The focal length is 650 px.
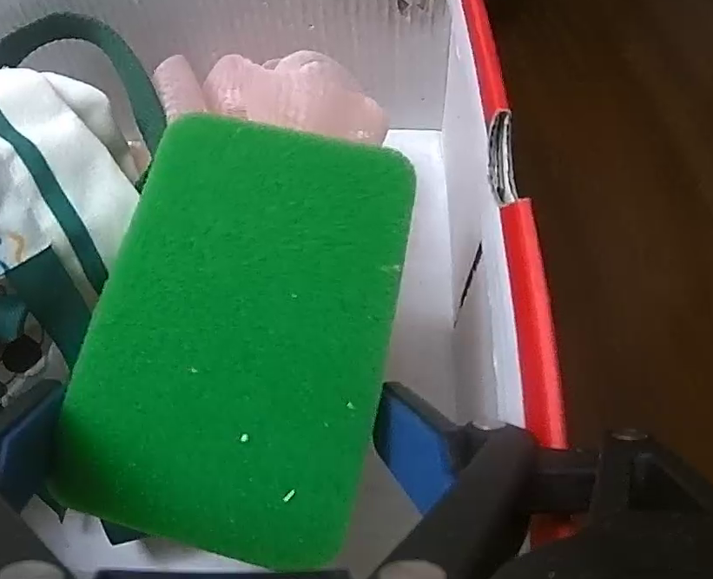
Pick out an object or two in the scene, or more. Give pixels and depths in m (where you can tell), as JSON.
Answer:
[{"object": "green sponge", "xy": [247, 336], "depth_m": 0.135}, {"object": "box", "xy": [465, 101]}]

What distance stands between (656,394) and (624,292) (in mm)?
182

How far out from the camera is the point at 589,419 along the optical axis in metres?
0.95

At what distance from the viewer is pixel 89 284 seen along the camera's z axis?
172 mm

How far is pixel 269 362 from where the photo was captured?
134mm

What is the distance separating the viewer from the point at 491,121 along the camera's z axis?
16.4cm

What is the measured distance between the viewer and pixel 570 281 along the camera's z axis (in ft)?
3.45

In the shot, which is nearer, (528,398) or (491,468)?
(491,468)

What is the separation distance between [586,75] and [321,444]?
52.61 inches

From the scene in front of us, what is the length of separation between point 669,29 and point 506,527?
160.7 centimetres

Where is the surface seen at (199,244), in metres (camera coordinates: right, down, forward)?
(-0.035, -0.010, 0.142)

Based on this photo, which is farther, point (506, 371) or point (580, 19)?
point (580, 19)

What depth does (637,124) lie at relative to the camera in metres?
1.21

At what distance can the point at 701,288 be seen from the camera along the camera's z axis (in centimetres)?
104.5

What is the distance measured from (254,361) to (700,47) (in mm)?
1581

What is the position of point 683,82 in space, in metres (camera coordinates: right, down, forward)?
(0.755, -0.434, 1.269)

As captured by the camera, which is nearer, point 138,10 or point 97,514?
point 97,514

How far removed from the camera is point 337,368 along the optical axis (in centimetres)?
13.5
